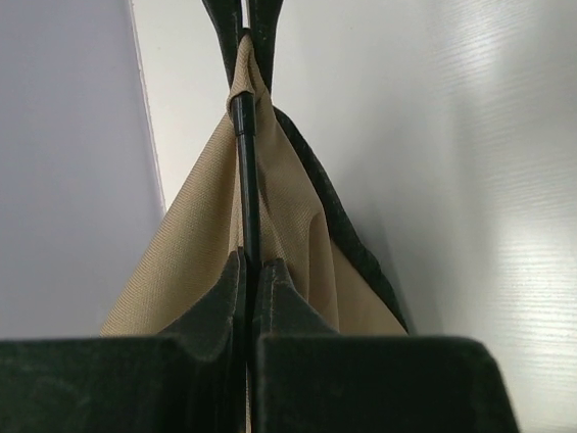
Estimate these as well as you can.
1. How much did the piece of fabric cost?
The photo can't show what the fabric cost.
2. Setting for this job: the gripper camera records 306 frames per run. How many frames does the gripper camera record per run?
306 frames
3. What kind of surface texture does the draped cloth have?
A fine woven texture
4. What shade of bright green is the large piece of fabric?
The fabric isn't bright green; it is tan.
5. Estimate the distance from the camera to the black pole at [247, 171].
0.135 meters
